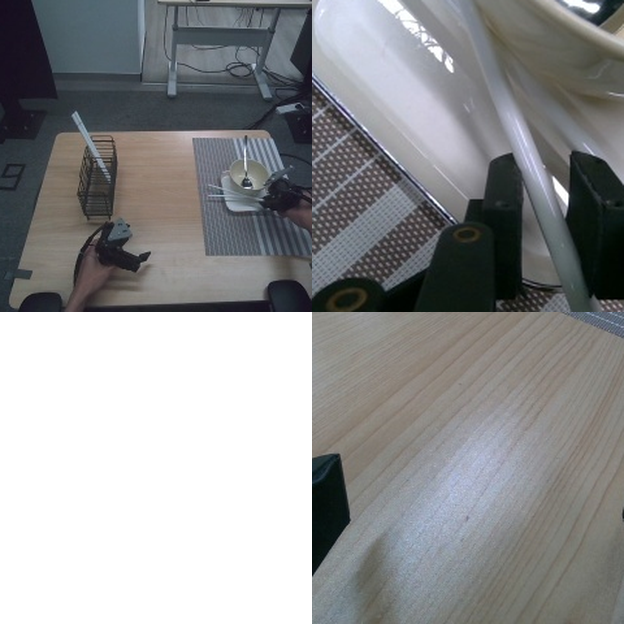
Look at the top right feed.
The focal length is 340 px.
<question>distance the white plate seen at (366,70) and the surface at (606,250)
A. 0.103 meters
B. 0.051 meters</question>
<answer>A</answer>
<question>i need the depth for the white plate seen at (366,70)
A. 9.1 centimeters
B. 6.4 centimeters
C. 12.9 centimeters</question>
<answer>C</answer>
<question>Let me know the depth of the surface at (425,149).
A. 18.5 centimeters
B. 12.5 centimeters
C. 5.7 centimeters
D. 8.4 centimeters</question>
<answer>B</answer>
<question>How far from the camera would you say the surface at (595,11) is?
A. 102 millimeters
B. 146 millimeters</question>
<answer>A</answer>
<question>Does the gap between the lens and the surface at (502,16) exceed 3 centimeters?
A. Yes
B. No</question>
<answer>A</answer>
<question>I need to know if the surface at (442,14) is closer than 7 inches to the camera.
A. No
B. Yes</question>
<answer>B</answer>
